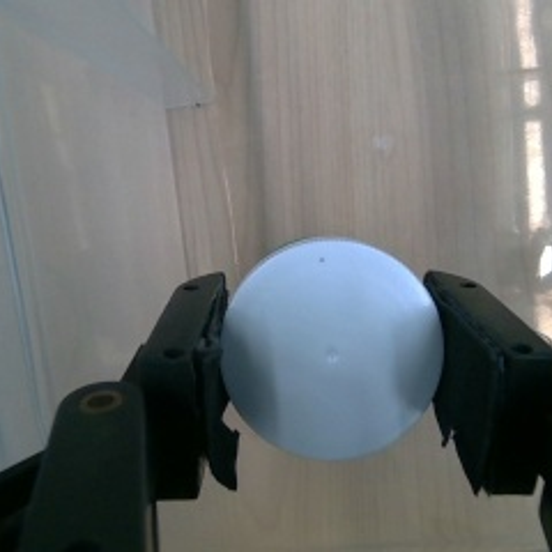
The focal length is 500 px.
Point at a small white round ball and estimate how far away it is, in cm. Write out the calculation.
Position in the image: (327, 348)
Edge pixels: (332, 240), (332, 458)
Size in pixels = 458 - 240 = 218 px
Real size ≈ 3.9 cm
Distance from the camera = focal length · real size / size in pixels = 500 · 3.9 / 218 = 8.9 cm
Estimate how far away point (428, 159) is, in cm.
15.7
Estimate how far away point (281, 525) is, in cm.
18.2
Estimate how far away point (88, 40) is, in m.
0.157
